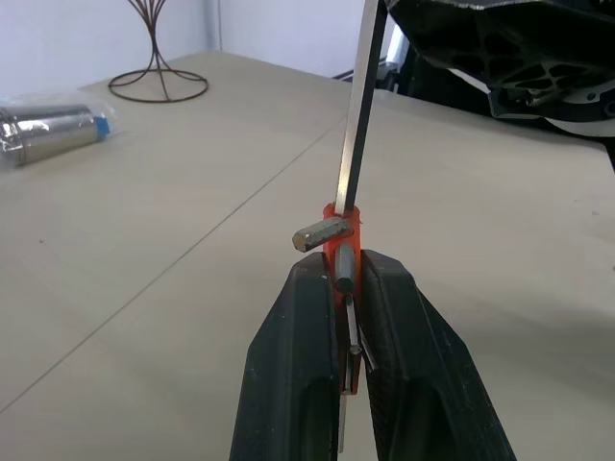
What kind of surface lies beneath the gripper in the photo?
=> It is a plain, light beige tabletop with a thin straight line running across it.
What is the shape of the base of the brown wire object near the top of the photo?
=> The base is a round ring.
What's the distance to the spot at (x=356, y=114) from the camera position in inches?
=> 3.4
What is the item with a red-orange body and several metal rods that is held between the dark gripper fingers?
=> It appears to be a folding hex key set.
